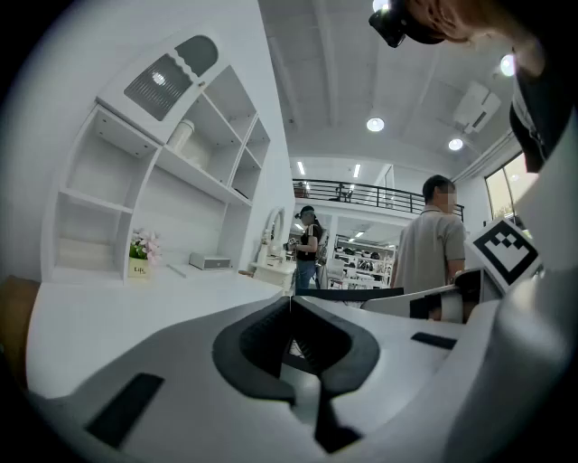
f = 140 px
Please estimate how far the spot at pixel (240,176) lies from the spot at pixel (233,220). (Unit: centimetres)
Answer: Around 36.7 cm.
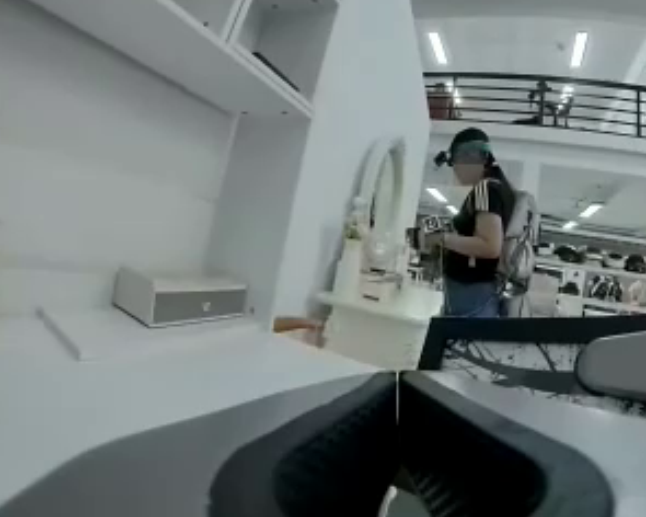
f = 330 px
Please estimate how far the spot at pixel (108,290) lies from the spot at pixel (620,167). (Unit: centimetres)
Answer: Around 462.1 cm.
